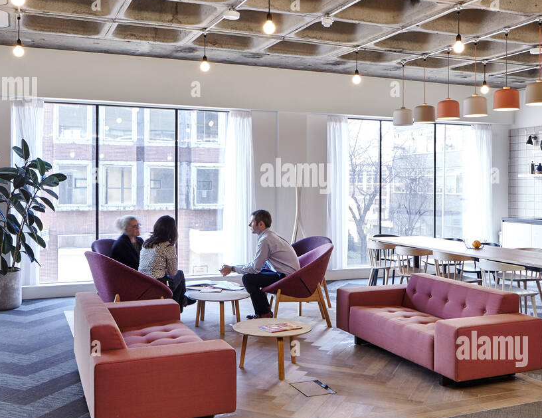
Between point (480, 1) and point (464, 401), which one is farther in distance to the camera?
point (480, 1)

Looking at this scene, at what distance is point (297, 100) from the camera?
369 inches

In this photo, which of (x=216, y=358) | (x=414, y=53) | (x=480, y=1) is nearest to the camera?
(x=216, y=358)

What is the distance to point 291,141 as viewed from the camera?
30.7 ft

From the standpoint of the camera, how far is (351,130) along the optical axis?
33.0 ft

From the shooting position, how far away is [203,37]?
24.9ft

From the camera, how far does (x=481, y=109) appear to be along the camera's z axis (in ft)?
22.6

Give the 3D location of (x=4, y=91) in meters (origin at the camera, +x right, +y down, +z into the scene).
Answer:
(-3.31, -1.46, 7.88)

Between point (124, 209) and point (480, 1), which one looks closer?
point (480, 1)

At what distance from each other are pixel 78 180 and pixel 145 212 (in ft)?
3.28

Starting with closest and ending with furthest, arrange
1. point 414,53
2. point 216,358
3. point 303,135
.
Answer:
point 216,358, point 414,53, point 303,135

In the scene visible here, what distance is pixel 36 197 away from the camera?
766 cm

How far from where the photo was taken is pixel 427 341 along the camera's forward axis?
4.81 meters

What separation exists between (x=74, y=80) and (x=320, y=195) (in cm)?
387

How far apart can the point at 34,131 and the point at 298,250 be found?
3.69 metres

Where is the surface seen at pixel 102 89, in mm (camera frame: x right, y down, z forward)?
(-2209, -1573, 8273)

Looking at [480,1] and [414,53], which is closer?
[480,1]

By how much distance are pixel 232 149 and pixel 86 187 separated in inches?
82.9

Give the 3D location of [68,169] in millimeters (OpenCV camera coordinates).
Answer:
(-2731, -538, 8509)

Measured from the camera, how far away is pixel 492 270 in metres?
6.05

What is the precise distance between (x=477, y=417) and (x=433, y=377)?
855mm

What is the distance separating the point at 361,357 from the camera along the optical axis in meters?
5.50

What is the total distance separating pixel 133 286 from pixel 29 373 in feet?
4.04
